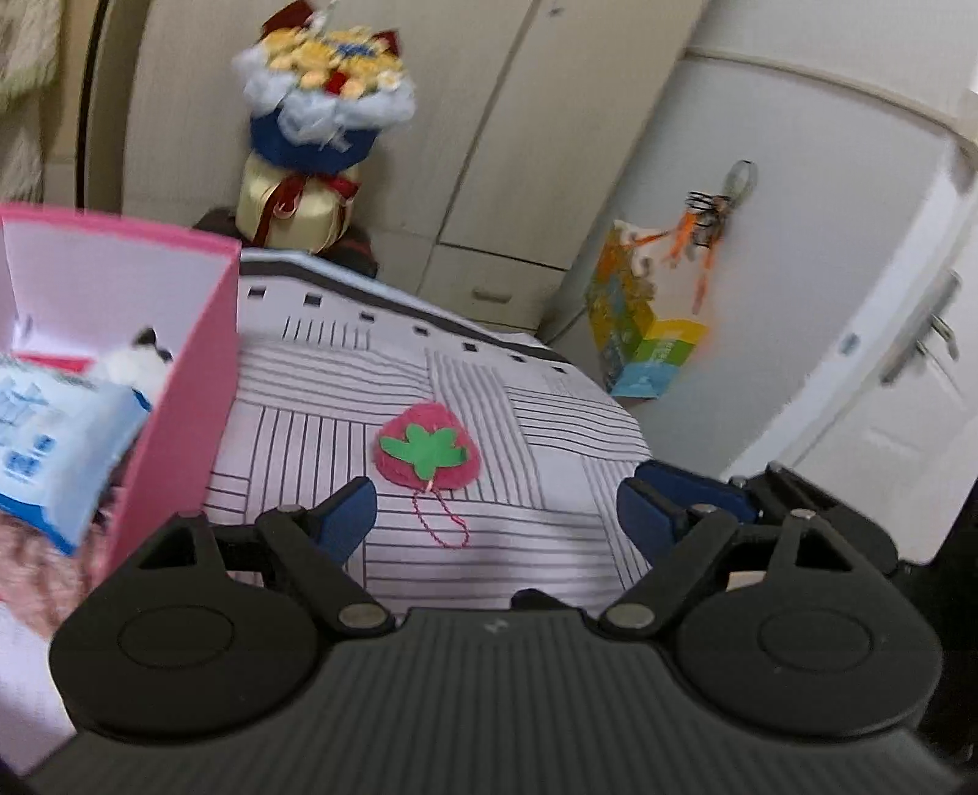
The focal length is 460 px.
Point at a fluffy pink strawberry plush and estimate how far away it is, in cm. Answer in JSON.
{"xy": [422, 445], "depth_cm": 27.3}
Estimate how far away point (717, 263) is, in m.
0.70
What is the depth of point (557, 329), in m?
1.19
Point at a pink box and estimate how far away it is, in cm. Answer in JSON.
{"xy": [117, 280], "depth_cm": 20.3}
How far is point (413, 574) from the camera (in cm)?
24.5
